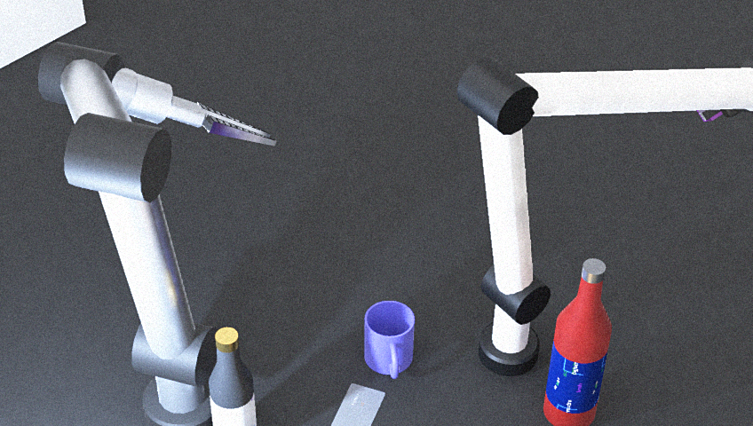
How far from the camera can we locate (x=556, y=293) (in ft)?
7.18

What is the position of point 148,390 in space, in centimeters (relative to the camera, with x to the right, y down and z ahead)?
(-32.9, 25.7, 198.8)

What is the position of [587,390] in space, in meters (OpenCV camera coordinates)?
(0.295, 0.248, 1.928)

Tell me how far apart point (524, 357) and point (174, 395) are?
517 millimetres

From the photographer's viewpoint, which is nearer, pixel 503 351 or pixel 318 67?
pixel 503 351

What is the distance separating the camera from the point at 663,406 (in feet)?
6.64

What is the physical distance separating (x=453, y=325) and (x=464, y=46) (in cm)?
72.4

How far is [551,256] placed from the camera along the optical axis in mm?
2246

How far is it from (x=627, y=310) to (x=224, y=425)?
0.68 m

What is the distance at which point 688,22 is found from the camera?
272.7 centimetres

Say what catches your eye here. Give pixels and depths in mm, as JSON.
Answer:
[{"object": "mug", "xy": [389, 348], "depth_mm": 2021}]

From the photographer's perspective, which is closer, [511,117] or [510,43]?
[511,117]

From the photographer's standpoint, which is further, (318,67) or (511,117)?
(318,67)

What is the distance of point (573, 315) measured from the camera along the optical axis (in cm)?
185.7

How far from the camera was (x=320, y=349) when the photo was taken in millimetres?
2096

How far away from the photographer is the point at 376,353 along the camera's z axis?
203.7cm

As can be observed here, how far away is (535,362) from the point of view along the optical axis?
207.2cm

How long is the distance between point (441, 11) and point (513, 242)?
0.98 metres
